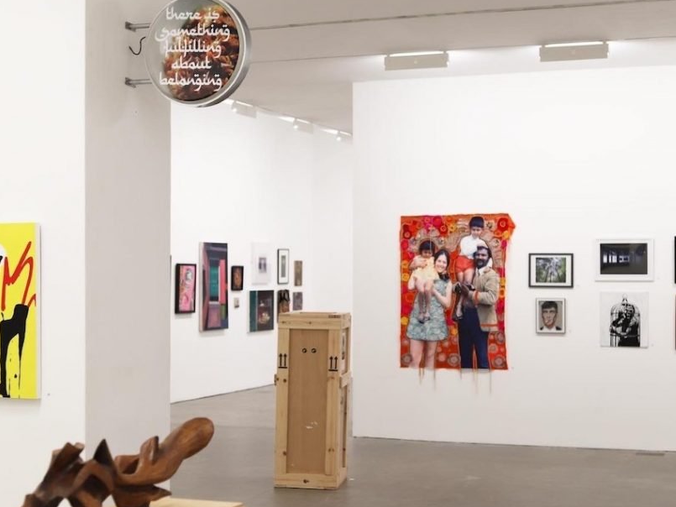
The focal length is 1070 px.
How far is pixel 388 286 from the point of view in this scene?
487 inches

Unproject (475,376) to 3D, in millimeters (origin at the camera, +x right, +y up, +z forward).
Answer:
(1549, -1384, 12071)

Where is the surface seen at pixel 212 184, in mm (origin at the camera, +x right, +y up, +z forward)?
(-1899, 1051, 16202)

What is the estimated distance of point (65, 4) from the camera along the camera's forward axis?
18.2 feet

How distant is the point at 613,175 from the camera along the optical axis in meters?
11.8

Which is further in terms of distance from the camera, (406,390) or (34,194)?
(406,390)

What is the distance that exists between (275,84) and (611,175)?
431cm

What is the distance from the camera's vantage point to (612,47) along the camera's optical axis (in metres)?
11.0

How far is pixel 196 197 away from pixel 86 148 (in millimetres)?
10291

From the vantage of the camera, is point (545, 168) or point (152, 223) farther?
point (545, 168)

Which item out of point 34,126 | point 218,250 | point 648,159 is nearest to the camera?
point 34,126

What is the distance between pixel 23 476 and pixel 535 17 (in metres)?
6.27

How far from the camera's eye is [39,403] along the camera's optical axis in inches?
219

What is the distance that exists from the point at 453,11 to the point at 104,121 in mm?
4521

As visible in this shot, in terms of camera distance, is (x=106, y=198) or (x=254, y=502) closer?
(x=106, y=198)

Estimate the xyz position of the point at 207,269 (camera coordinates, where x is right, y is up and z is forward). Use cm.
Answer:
(-194, -24, 1594)

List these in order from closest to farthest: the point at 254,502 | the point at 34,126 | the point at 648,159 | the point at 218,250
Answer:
the point at 34,126, the point at 254,502, the point at 648,159, the point at 218,250

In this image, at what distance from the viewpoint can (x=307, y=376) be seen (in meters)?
9.54

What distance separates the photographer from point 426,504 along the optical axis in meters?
8.82

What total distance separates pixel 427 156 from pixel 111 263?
703 centimetres

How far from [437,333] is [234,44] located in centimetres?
719

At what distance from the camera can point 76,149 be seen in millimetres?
5512

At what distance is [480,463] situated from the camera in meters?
10.7
